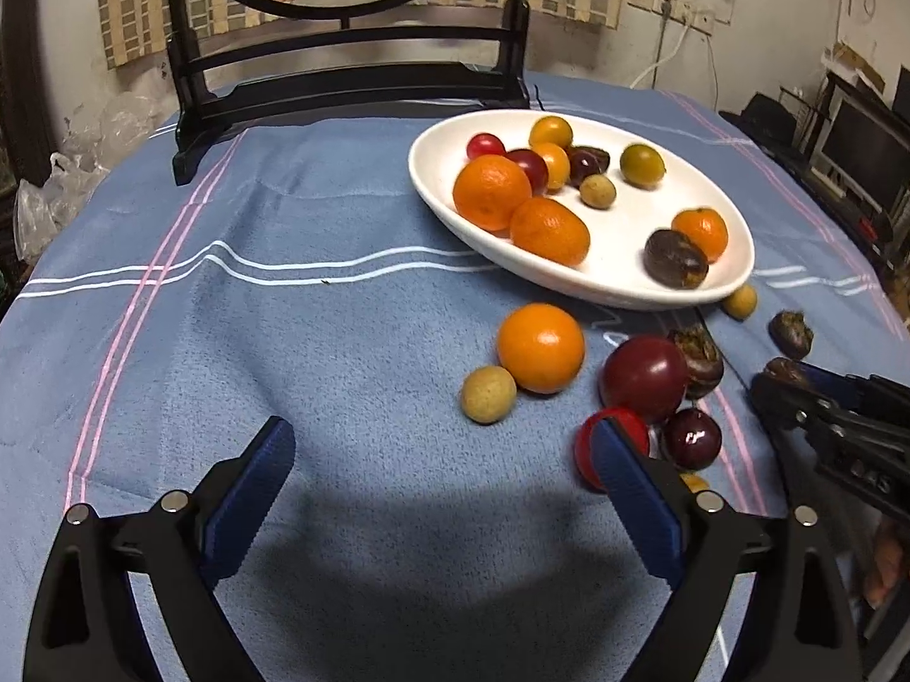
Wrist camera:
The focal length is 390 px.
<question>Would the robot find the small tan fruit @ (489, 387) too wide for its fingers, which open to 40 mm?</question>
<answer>no</answer>
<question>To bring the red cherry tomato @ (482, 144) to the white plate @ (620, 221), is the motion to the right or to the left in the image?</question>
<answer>right</answer>
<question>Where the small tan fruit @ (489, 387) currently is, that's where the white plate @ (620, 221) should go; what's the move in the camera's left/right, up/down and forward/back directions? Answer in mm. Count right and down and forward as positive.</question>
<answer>(-111, 96, -107)</answer>
